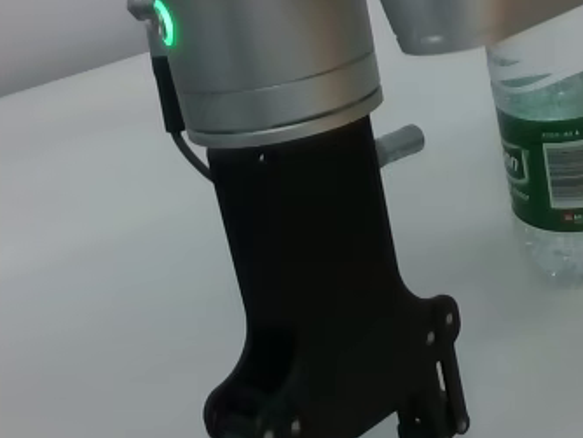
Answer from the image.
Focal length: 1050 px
Query: Estimate how far from the lens the spot at x=74, y=88 is. (Unit: cm) Reply in plain English.
Result: Its depth is about 81 centimeters.
Query: Calculate the distance from the spot at x=466, y=27 to the spot at x=369, y=396. (Unit: cm) Reply in plain English.
Result: About 11 centimeters apart.
Query: the depth at the spot at x=466, y=27 in cm? Reply in plain English.
Result: Looks like 27 centimeters.
Query: Can you estimate how far the spot at x=449, y=74 is from the spot at x=11, y=262 in cm? Reply in plain English.
Result: roughly 29 centimeters
Query: The spot at x=84, y=379 — depth in cm? Reply in plain English.
Result: Somewhere near 49 centimeters.
Query: From the camera's point of view, is the spot at x=11, y=262 more than 100 centimeters away?
Result: No.
Query: Work out how far the spot at x=74, y=88 is from the spot at x=374, y=229. (Unit: cm) Reply in plain English.
Result: The distance is about 56 centimeters.
Query: which of the spot at x=369, y=396 and the spot at x=449, y=74 does the camera see from farther away
Reply in plain English.
Result: The farther one is the spot at x=449, y=74.
